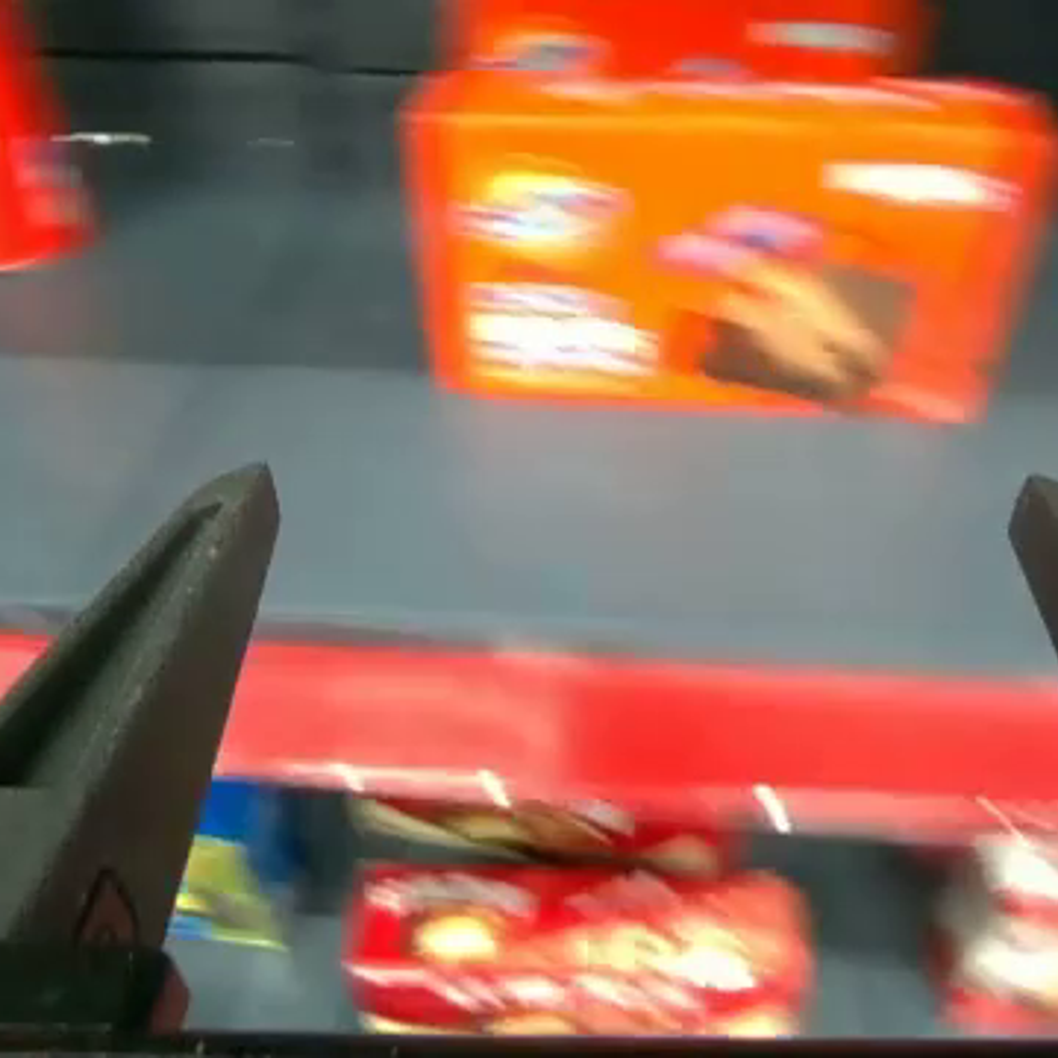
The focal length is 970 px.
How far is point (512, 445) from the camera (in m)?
0.341
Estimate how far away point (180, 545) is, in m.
0.102
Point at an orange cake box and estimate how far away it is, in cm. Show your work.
Position in the image: (709, 245)
Edge pixels: (722, 402), (740, 83)
Size in the image = sqrt((740 - 722)**2 + (402 - 83)**2) = 320 px
True size ~ 10.9 cm
Distance = focal length * true size / size in the image = 970 * 10.9 / 320 = 33.0 cm
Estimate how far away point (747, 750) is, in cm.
28.0
